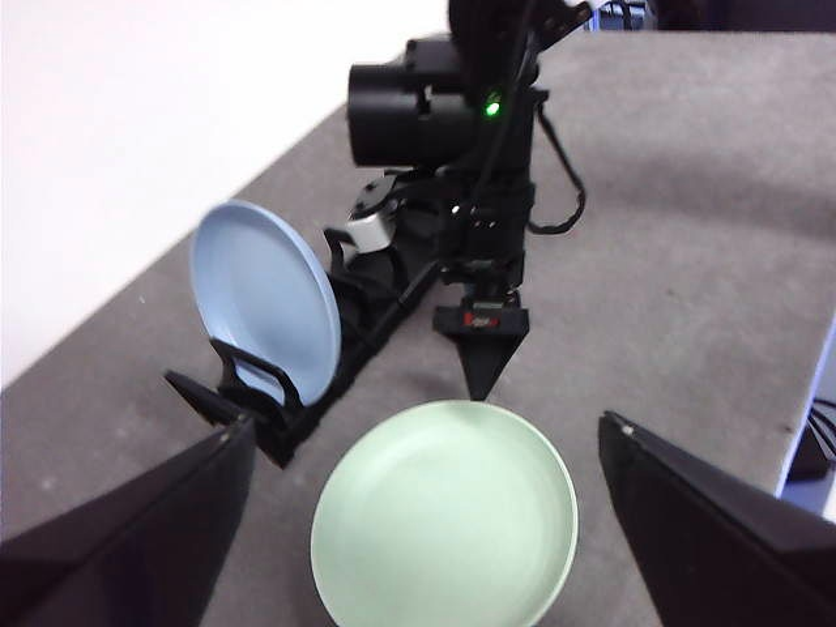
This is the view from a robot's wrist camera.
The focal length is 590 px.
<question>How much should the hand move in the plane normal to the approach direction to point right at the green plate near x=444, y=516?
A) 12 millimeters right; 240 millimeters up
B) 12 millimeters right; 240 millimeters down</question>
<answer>B</answer>
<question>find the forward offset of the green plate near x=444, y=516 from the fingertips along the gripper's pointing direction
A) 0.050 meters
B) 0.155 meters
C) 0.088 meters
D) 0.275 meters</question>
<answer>D</answer>
